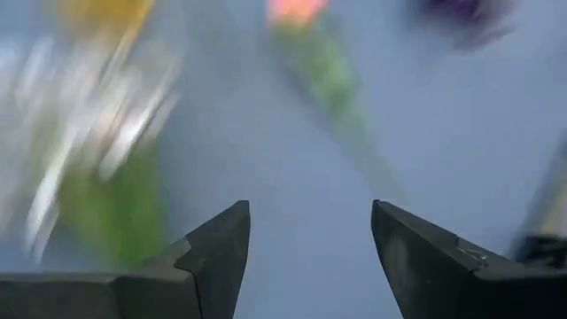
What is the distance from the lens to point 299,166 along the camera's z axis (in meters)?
0.23

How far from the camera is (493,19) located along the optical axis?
1.055 ft

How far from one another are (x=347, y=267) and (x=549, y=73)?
35.7 cm

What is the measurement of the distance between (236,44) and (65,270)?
19.0cm

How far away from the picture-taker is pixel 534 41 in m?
0.34

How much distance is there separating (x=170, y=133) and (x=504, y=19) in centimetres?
38.4

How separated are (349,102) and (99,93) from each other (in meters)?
0.19

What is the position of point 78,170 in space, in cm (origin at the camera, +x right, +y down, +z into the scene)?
(-13.1, 0.5, 18.0)

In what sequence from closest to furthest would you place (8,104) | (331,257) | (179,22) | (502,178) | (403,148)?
(8,104) → (179,22) → (331,257) → (403,148) → (502,178)

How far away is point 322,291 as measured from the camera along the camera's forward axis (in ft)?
0.77

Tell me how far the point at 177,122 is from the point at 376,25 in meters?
0.20

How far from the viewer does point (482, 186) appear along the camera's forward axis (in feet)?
1.00

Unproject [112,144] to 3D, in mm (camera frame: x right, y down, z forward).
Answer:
(-114, -11, 187)

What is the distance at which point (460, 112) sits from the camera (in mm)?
298

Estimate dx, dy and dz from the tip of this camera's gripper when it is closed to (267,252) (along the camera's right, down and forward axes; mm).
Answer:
(-25, 50, 111)

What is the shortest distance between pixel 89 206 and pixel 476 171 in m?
0.35

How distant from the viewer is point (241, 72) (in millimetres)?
219

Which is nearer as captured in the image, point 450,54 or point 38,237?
point 38,237

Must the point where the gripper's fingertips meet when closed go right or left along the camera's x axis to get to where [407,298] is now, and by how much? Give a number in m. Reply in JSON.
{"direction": "right", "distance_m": 0.025}

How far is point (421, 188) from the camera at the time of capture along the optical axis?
0.28m

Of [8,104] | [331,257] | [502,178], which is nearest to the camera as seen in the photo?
[8,104]

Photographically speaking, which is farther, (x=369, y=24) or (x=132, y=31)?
(x=369, y=24)

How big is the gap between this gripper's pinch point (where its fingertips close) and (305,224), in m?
0.13

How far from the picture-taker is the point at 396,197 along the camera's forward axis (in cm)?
26.5

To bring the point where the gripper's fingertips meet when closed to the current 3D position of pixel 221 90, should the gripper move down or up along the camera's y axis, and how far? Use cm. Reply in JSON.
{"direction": "up", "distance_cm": 7.2}

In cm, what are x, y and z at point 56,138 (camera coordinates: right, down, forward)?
(-14.3, -1.5, 17.6)
